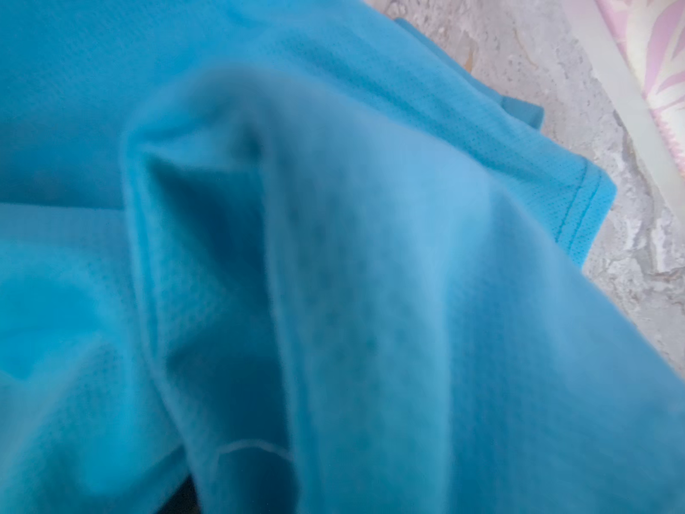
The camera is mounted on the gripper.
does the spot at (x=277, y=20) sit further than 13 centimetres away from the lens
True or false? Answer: false
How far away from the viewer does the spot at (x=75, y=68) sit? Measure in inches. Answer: 3.0 inches
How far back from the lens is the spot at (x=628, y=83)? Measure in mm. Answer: 153 millimetres
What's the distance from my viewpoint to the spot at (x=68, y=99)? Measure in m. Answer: 0.077 metres
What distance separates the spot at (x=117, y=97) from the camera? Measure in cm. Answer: 8.0 centimetres
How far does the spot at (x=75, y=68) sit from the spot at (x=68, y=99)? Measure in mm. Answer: 8 millimetres
